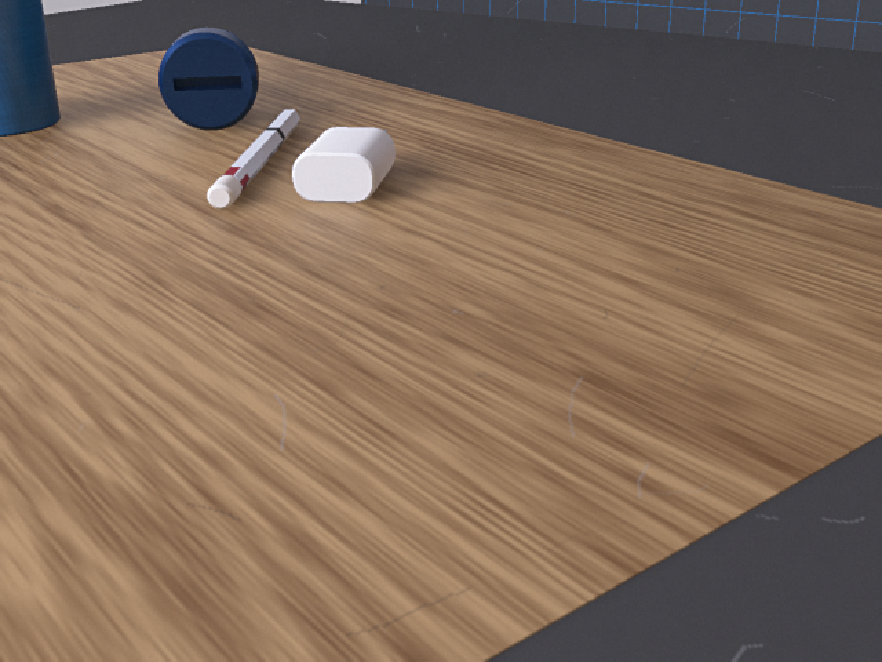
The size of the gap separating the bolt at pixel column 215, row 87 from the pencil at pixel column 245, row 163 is 1.2 centimeters.
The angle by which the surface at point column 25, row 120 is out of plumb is 0°.
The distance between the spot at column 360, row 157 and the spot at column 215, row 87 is 11.9 centimeters.
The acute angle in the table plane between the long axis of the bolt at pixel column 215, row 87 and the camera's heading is 5°.
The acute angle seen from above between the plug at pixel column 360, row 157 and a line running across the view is 81°.
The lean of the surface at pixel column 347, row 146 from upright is 89°.
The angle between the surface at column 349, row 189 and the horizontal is 90°.
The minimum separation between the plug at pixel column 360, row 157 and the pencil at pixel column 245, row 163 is 1.7 centimeters.
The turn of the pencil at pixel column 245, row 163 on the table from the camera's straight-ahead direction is 5°.
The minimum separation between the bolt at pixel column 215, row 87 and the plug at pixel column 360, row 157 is 6.2 centimeters.
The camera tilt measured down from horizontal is 24°.
